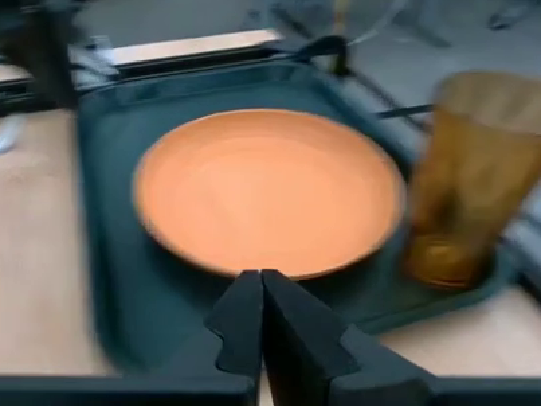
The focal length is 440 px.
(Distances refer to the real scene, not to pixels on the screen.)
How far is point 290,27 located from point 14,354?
9.822 feet

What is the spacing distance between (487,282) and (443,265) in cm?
3.3

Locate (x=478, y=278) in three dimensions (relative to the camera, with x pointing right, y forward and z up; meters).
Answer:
(0.163, 0.366, -0.060)

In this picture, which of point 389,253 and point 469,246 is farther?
point 389,253

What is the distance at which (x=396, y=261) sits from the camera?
390mm

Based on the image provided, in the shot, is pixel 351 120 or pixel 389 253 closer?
pixel 389 253

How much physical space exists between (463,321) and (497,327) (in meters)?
0.024

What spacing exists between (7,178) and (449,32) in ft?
9.980

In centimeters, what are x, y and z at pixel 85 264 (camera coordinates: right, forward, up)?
(-16.0, 35.9, -5.3)

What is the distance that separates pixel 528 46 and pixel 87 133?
3073 mm

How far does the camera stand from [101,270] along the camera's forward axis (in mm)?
342

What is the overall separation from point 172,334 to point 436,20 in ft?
11.057

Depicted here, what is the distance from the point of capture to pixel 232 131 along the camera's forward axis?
48.4cm

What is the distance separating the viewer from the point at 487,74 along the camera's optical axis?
324mm

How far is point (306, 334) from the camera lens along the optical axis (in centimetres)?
7.2

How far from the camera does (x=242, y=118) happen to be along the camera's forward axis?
0.491 m

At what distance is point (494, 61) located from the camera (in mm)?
2684

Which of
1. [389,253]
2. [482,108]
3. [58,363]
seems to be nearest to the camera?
[58,363]

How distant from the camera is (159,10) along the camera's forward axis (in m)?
3.185

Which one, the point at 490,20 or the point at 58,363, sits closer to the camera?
the point at 58,363

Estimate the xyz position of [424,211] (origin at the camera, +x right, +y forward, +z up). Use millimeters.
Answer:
(115, 347, -7)

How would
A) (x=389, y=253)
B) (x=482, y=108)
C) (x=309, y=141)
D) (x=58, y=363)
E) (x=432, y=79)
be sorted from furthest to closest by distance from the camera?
(x=432, y=79) → (x=309, y=141) → (x=389, y=253) → (x=482, y=108) → (x=58, y=363)

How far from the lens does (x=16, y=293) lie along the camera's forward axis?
33.0cm
